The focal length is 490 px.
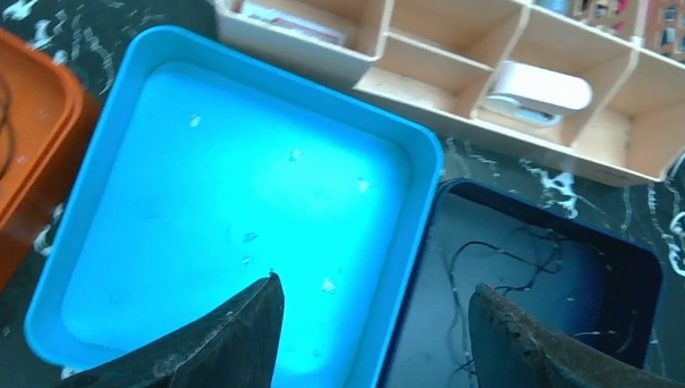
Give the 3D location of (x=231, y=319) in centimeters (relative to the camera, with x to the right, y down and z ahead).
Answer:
(-2.4, 2.7, 10.7)

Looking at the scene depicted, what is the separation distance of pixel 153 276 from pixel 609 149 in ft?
1.17

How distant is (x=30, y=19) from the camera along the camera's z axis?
0.31 meters

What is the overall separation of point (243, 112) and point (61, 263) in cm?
13.8

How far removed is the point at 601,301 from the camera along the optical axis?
375 millimetres

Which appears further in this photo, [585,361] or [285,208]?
[285,208]

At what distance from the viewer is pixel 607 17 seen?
330mm

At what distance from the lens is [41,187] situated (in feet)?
0.88

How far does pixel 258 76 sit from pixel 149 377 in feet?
0.80

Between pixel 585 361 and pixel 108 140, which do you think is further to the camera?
pixel 108 140

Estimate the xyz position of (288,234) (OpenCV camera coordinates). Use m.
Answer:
(-0.035, 0.027, 0.329)

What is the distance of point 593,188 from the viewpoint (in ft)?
1.26

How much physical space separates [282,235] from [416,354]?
12.7 cm

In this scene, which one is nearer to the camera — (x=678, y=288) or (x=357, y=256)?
(x=357, y=256)

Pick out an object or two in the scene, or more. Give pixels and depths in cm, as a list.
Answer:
- dark blue tray (632,278): 34.9 cm
- orange tray (32,175): 25.4 cm
- light blue tray (236,210): 32.3 cm

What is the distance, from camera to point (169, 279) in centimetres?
31.1

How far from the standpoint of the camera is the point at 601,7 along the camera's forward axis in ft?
1.14

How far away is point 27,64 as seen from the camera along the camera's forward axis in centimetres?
30.4
